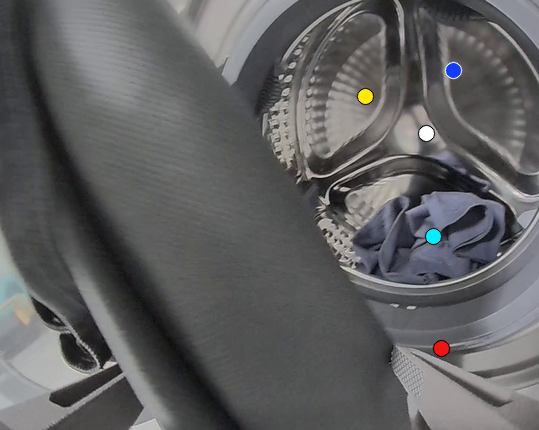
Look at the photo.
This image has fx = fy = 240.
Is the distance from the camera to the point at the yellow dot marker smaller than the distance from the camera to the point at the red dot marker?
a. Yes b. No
b
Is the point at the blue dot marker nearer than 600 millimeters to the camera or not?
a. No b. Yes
b
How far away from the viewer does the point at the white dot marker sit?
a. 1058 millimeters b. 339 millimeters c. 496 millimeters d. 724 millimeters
b
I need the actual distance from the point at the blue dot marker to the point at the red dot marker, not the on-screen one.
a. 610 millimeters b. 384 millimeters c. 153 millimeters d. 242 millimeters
b
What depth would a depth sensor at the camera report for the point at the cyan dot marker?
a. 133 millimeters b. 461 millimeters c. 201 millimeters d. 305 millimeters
d
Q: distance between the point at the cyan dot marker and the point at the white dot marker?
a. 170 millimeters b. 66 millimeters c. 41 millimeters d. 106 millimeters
a
